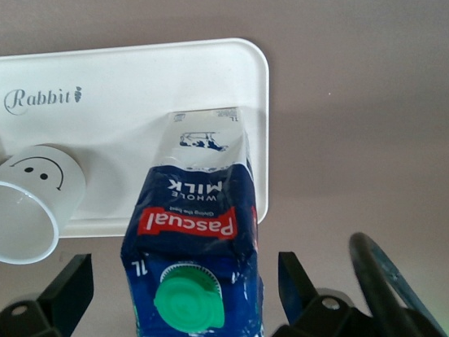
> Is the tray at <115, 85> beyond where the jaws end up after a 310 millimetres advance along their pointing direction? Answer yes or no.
no
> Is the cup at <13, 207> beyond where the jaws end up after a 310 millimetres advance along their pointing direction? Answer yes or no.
no
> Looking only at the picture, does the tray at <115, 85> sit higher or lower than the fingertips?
The tray at <115, 85> is higher in the picture.
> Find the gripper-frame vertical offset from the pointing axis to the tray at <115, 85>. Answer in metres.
It's 0.099 metres up in the gripper's frame.
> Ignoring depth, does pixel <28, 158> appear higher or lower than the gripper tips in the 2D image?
Pixel <28, 158> is higher in the 2D image.
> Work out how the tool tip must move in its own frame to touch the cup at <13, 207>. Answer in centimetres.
You'd move 18.4 centimetres to the left, 2.4 centimetres down and 15.4 centimetres forward.
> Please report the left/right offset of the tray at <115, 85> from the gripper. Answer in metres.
I'd say 0.078 metres to the left.
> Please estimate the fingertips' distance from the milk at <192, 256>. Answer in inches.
0.4 inches from the fingertips.
